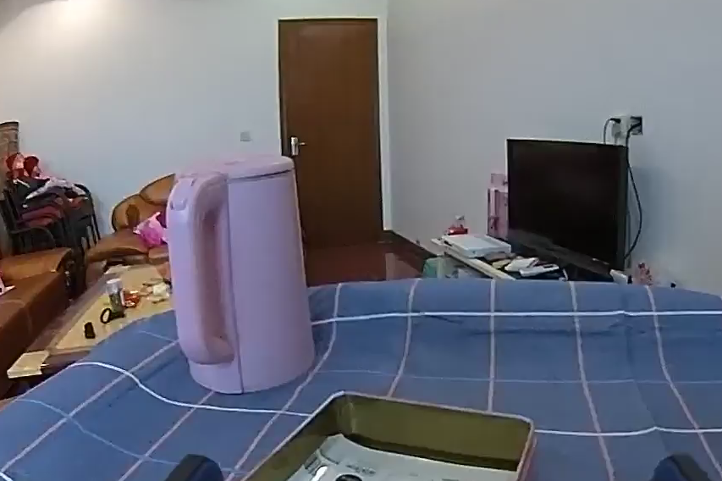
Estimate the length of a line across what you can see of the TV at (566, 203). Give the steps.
Real size: about 46.0 cm
Opposite edges: (564, 257), (569, 141)
Size in pixels = sqrt((569 - 564)^2 + (257 - 141)^2) = 116 px
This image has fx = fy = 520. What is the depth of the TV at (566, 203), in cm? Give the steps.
Depth = focal length * real size / size in pixels = 520 * 46.0 / 116 = 206.2 cm
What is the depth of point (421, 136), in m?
3.658
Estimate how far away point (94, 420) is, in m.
0.373
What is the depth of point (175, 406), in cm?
43.7
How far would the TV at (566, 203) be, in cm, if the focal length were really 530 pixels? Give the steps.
Depth = focal length * real size / size in pixels = 530 * 46.0 / 116 = 210.2 cm
